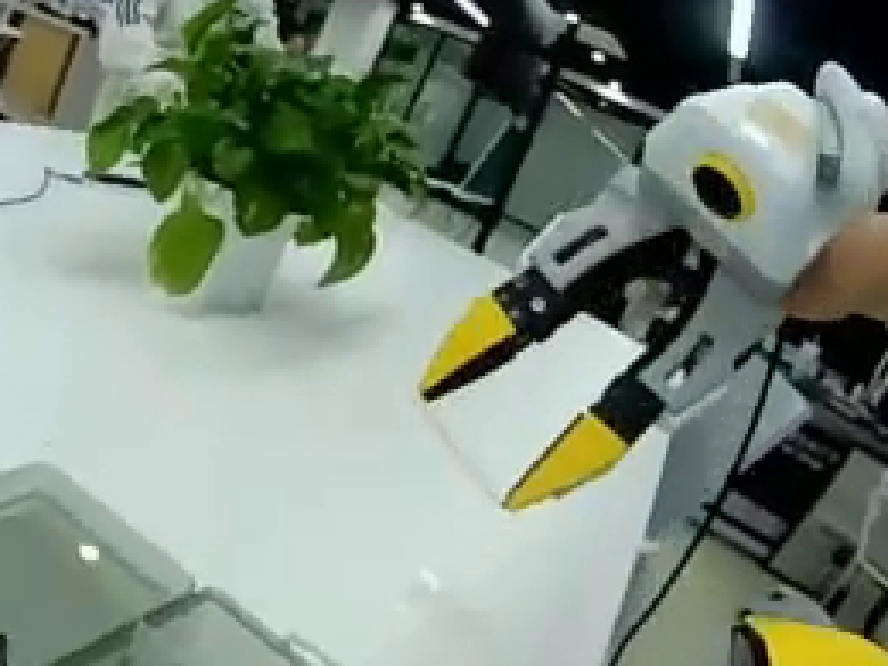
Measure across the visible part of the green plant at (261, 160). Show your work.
True span ≈ 27.7 cm
Edges: (153, 281), (339, 75)
Apparent span = √((339 - 153)² + (281 - 75)²) = 278 px
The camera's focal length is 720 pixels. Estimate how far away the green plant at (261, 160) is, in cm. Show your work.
Depth = focal length × true span / apparent span = 720 × 27.7 / 278 = 71.7 cm
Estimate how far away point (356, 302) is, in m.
1.029
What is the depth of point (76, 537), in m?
0.329
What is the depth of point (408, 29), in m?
5.217
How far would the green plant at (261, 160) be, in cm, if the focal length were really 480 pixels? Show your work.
Depth = focal length × true span / apparent span = 480 × 27.7 / 278 = 47.8 cm
